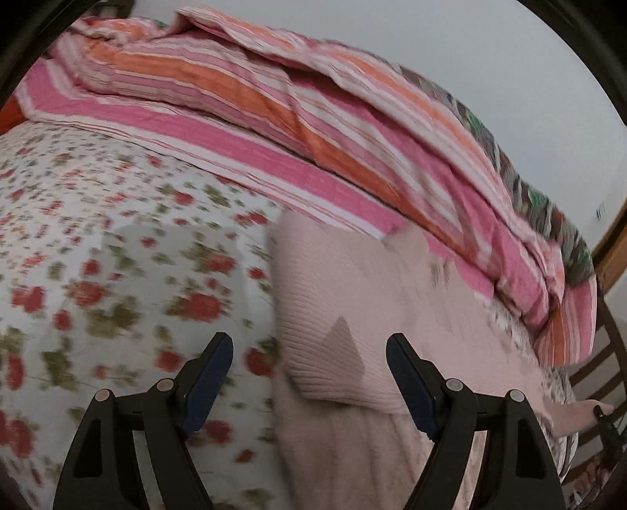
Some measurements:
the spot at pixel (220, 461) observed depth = 7.8 centimetres
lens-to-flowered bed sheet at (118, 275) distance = 11.2 centimetres
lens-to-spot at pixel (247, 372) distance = 11.8 centimetres
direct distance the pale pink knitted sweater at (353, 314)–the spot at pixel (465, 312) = 22.1 centimetres
